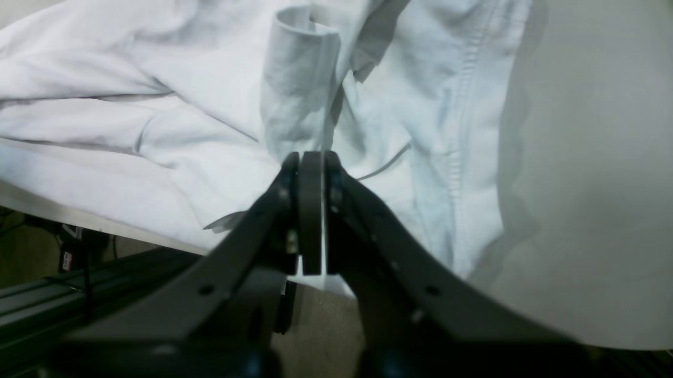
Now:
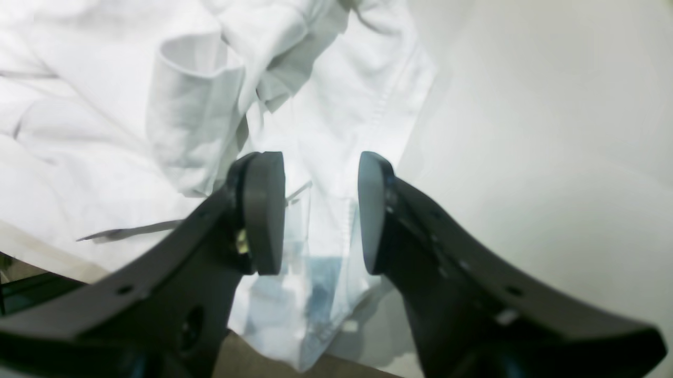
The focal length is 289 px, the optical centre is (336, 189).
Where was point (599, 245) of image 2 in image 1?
[660, 156]
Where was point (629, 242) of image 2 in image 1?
out of view
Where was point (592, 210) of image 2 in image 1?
[647, 119]
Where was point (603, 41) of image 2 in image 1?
out of view
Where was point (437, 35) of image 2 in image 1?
out of view
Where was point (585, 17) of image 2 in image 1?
out of view
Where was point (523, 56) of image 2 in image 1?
out of view
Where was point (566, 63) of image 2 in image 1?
out of view
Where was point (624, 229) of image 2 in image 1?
out of view
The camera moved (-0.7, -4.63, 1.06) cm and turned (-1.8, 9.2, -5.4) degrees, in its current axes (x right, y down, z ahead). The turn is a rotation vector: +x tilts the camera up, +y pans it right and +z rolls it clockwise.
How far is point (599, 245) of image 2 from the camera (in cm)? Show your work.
Same point in image 1: (660, 156)
Lens distortion: too large to triangulate
Estimated depth ≈ 19.1 cm
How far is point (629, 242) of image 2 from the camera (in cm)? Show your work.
Same point in image 1: out of view, so can't triangulate
Estimated depth ≈ 19.0 cm
